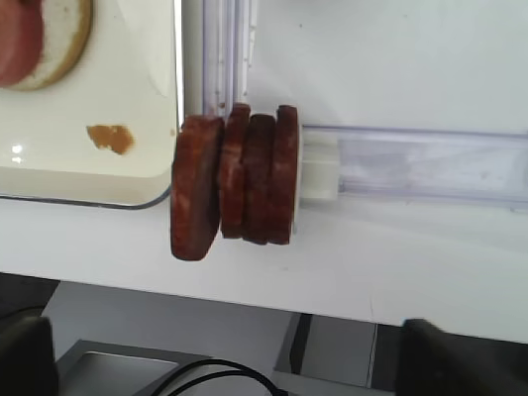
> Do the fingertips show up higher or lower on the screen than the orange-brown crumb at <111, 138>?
The fingertips are lower in the image.
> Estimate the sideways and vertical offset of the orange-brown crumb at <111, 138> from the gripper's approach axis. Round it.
The gripper should go 0.06 m to the left and 0.02 m up.
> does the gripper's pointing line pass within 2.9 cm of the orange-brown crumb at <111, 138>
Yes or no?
no
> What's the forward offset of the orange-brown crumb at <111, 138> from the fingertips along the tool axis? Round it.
Close to 0.16 m.
